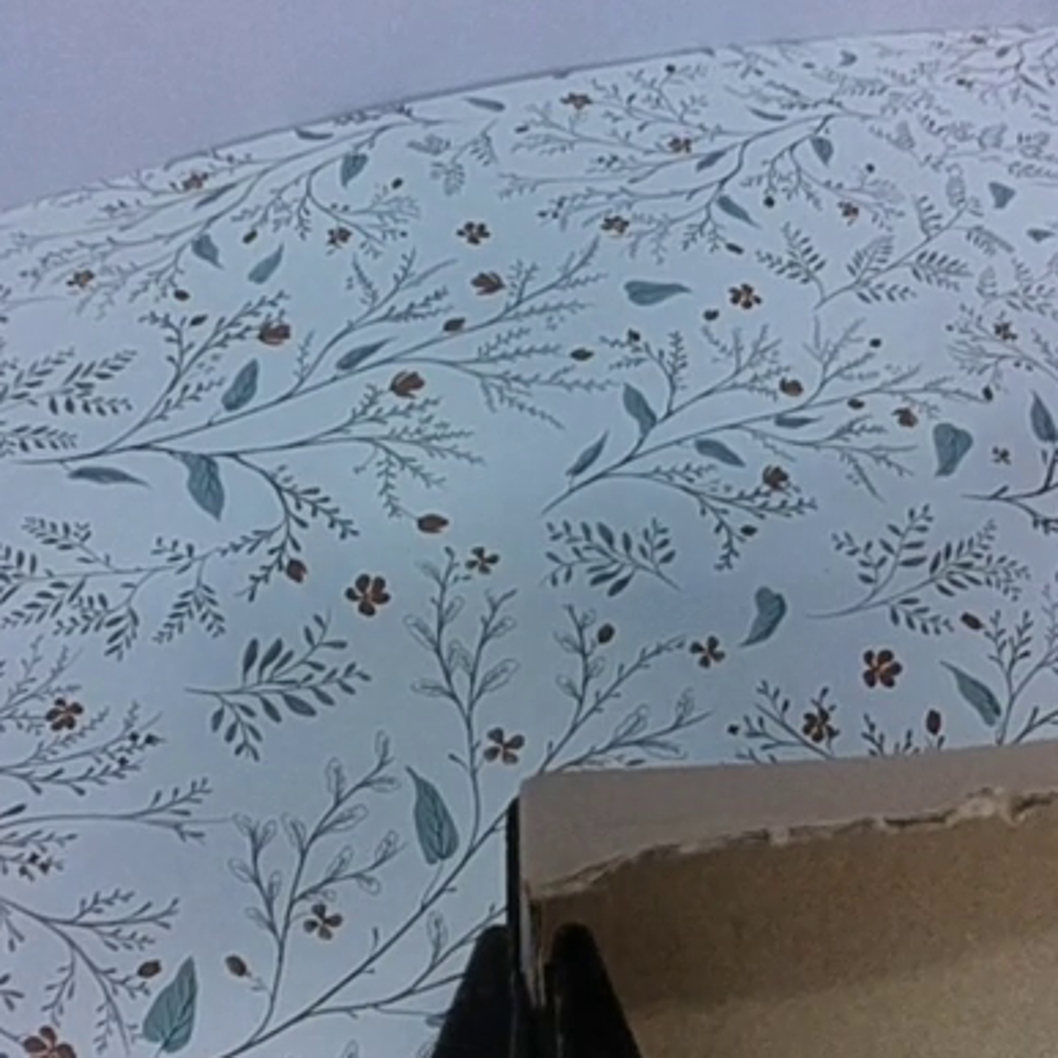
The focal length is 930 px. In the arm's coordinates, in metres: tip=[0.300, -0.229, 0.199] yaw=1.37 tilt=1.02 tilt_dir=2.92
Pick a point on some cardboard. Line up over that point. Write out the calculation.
Cardboard: pixel (1037, 947)
Going straight down, the gripper lands at: (512, 1015)
Error right in the picture ~ 0.075 m
Error up in the picture ~ -0.001 m
Picture right, in the arm's axes = (cos(yaw), sin(yaw)) = (cos(1.37), sin(1.37)) = (0.199, 0.980)
Picture up, in the arm's axes = (-sin(yaw), cos(yaw)) = (-0.980, 0.199)
Move = error right * picture right + error up * picture up = 0.075 * (0.199, 0.980) + (-0.001) * (-0.980, 0.199) = (0.016, 0.073) m
Target = tip + move = (0.300, -0.229) + (0.016, 0.073) = (0.316, -0.156) m
Length of the move = sqrt(0.016**2 + 0.073**2) = 0.075 m
Lined up before moving (within 0.02 m)? 0.075 >= 0.02, so no
